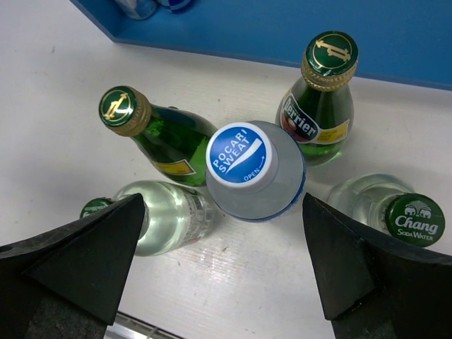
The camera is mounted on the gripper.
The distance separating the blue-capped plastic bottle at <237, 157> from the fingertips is 40 mm.
